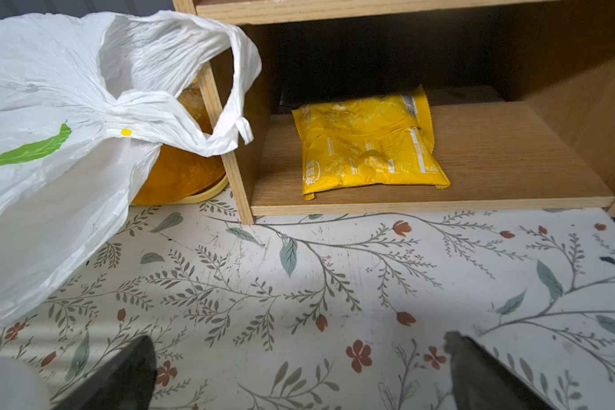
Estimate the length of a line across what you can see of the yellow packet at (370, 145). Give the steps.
Actual span ~ 13.0 cm
Opposite edges: (302, 154), (434, 137)
Span in the image = sqrt((434 - 302)**2 + (154 - 137)**2) = 133 px
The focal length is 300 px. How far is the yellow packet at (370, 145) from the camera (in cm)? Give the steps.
Distance from the camera = focal length * actual span / span in the image = 300 * 13.0 / 133 = 29.3 cm
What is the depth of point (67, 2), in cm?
40.7
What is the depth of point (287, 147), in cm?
32.2
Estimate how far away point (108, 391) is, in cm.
7.2
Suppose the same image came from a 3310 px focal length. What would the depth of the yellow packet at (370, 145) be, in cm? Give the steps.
Distance from the camera = focal length * actual span / span in the image = 3310 * 13.0 / 133 = 323.5 cm
